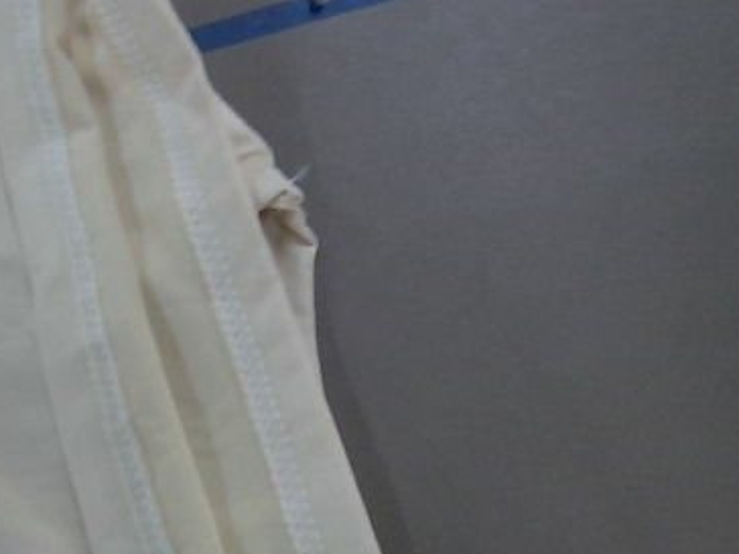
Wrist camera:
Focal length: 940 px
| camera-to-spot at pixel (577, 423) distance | 0.23 meters |
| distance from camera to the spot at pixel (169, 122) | 0.25 meters |
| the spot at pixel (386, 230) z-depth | 0.25 meters |
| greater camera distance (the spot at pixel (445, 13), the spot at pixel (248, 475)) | The spot at pixel (445, 13) |
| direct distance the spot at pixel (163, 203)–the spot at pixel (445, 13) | 0.10 meters |
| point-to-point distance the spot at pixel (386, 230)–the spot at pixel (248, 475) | 0.08 meters |
